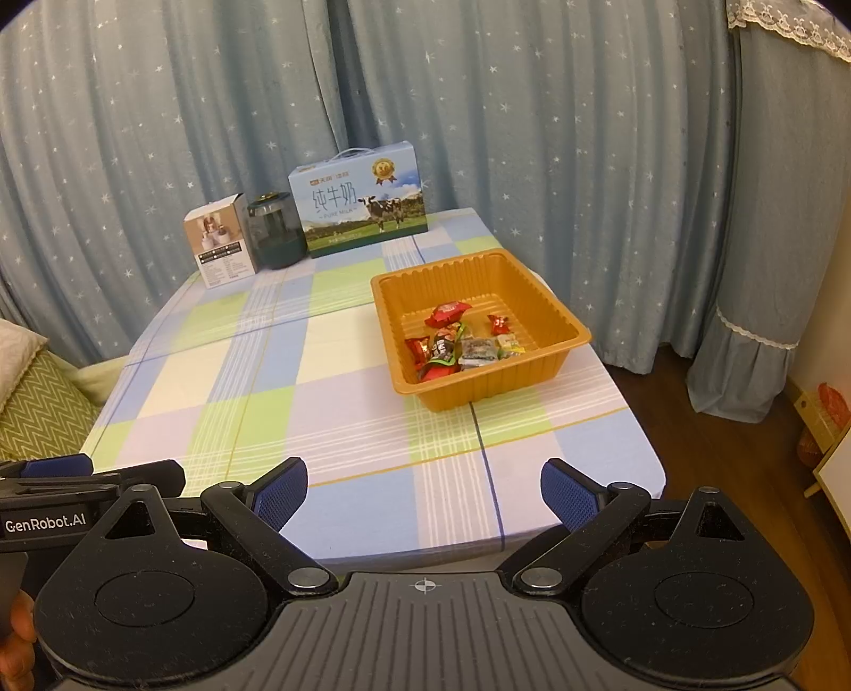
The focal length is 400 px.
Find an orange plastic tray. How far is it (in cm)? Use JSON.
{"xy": [553, 303], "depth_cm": 45.7}
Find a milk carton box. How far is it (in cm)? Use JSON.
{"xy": [359, 200], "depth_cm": 79.7}
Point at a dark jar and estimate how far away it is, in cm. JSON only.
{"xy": [277, 231], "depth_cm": 81.3}
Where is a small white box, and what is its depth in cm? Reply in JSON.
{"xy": [221, 247], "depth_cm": 79.9}
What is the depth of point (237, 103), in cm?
79.3
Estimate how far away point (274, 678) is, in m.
0.035
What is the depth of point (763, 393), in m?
1.037
